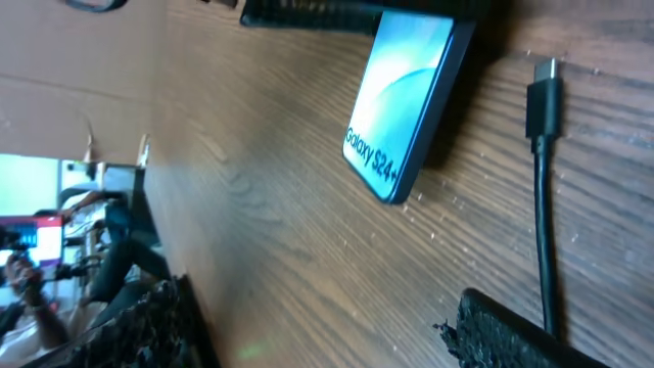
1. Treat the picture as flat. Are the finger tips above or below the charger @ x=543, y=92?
In the picture, the finger tips are below the charger @ x=543, y=92.
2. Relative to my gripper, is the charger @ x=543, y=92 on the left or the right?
My answer: right.
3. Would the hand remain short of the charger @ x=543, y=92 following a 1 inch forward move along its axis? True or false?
True
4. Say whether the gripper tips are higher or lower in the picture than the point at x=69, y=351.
In the picture, the gripper tips appear higher than the point at x=69, y=351.
